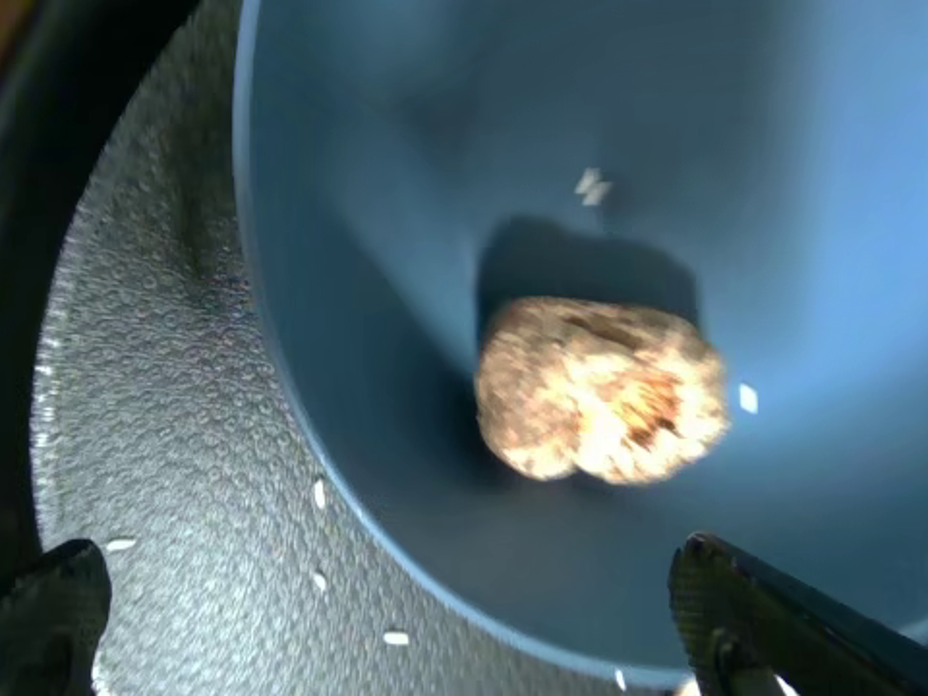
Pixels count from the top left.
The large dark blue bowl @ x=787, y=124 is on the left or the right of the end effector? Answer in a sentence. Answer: With respect to the fingers, the large dark blue bowl @ x=787, y=124 is located on the right.
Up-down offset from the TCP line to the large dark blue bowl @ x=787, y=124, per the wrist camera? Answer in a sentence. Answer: The vertical component of the large dark blue bowl @ x=787, y=124's offset from the gripper axis, in the wrist image, is 2.2 inches up.
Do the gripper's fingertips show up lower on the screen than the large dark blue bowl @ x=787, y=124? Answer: Yes.
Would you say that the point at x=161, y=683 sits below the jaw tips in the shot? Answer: Yes.
